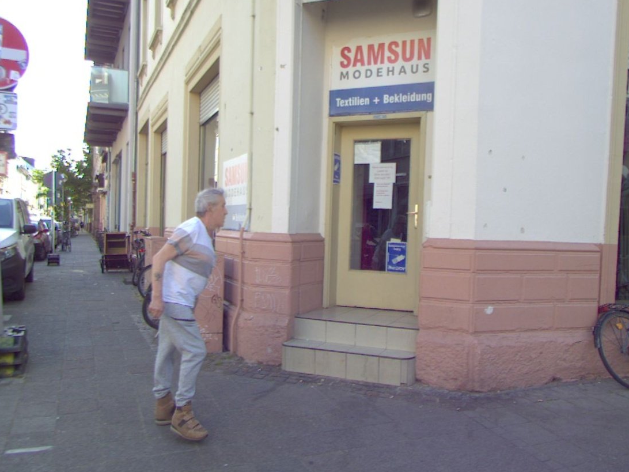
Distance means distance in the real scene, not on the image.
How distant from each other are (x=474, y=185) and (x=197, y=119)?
5746 mm

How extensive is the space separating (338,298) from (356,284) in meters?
0.26

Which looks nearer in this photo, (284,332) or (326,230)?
(284,332)

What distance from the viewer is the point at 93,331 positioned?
21.1ft

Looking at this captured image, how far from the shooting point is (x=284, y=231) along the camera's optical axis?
18.2ft

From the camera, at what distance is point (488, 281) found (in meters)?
4.99

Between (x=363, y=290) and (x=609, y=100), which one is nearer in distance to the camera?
(x=609, y=100)

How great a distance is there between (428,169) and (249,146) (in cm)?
180

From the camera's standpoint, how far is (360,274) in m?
6.46

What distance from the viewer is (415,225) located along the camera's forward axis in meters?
5.95

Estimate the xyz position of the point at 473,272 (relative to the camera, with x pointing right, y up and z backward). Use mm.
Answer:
(1362, -304, -4938)

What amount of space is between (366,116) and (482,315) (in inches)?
101

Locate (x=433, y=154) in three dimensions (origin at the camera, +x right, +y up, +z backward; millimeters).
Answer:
(1039, 681, -5042)

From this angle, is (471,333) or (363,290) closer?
(471,333)

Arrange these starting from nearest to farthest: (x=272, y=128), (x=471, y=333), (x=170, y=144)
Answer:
(x=471, y=333)
(x=272, y=128)
(x=170, y=144)

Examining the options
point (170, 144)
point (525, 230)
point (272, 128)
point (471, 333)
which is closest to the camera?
point (471, 333)

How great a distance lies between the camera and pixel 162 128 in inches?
437

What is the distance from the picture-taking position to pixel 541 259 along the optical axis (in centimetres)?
520

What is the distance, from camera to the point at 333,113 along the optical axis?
20.6ft

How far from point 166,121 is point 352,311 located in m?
6.18

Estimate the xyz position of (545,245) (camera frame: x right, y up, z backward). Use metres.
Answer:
(2.09, -0.08, -5.22)

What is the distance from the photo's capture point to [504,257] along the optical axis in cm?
504

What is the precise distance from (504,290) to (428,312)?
694 mm
